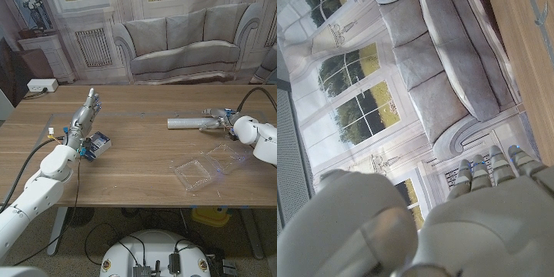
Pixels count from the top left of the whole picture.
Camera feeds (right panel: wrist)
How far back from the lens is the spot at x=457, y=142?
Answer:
The spot at x=457, y=142 sits about 55.7 cm away.
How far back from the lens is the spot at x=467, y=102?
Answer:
The spot at x=467, y=102 sits about 54.1 cm away.
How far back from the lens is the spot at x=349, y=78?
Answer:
The spot at x=349, y=78 sits about 71.7 cm away.
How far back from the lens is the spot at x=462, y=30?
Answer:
The spot at x=462, y=30 sits about 58.5 cm away.
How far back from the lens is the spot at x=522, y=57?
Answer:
The spot at x=522, y=57 sits about 37.4 cm away.
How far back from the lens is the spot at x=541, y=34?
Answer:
The spot at x=541, y=34 sits about 25.7 cm away.
